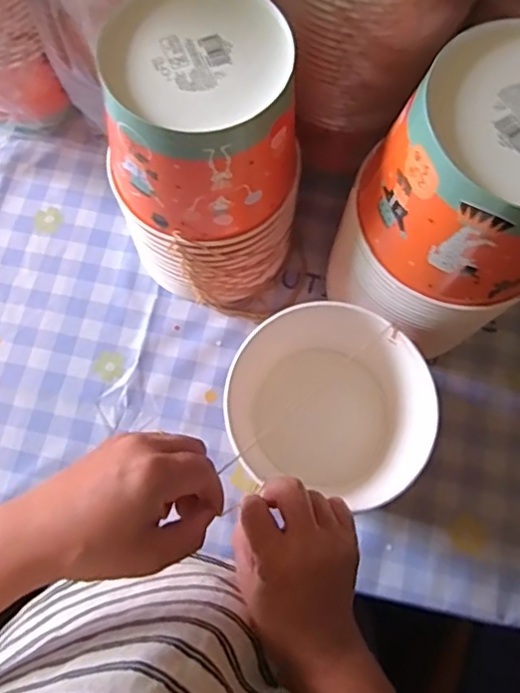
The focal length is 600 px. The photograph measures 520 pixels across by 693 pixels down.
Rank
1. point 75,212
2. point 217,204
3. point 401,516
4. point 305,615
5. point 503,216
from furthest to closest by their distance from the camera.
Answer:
point 75,212 → point 401,516 → point 217,204 → point 305,615 → point 503,216

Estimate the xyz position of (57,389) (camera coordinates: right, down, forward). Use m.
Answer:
(-0.209, 0.042, 0.621)

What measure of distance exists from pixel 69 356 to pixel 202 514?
0.31 meters

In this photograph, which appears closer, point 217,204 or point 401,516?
point 217,204

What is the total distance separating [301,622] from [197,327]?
1.059ft

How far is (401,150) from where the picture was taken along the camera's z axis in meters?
0.37

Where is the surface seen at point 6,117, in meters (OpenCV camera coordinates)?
(-0.296, -0.267, 0.668)

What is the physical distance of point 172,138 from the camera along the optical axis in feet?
1.23

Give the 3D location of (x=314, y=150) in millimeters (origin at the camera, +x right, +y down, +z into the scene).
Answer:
(56, -205, 604)

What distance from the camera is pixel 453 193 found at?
342 millimetres

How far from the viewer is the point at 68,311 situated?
640 mm

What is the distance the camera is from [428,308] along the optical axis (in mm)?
469

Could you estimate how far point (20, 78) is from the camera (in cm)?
58.6

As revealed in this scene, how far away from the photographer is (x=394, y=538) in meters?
0.60

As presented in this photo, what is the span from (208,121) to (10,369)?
1.246 ft

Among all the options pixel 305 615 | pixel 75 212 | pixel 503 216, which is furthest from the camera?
pixel 75 212

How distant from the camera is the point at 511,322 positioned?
64.8 cm

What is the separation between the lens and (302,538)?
16.00 inches

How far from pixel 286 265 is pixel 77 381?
0.832 ft

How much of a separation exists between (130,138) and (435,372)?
39.6cm

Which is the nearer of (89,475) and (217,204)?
(89,475)

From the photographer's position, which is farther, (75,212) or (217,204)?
(75,212)

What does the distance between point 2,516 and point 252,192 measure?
27.0cm
